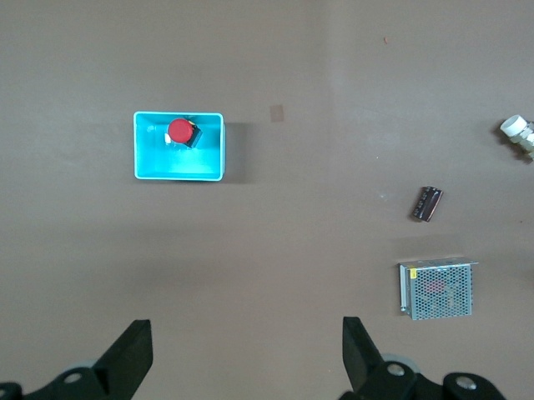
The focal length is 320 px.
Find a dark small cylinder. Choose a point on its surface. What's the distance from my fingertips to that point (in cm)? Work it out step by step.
Where the fingertips would meet: pixel (249, 325), depth ≈ 16.4 cm
Dark small cylinder: pixel (426, 203), depth ≈ 57.7 cm
Ahead = object depth − fingertip depth = 57.7 − 16.4 = 41.3 cm
Right of the fingertips ≈ 29.2 cm
Down from the fingertips ≈ -6.2 cm
Straight-line distance = √(ahead² + right² + down²) = √(41.3² + 29.2² + (-6.2)²) = 51.0 cm
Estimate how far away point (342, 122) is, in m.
0.584
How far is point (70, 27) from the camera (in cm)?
56.8
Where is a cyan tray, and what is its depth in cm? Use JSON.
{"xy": [213, 162], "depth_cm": 59.2}
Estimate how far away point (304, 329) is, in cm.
62.3
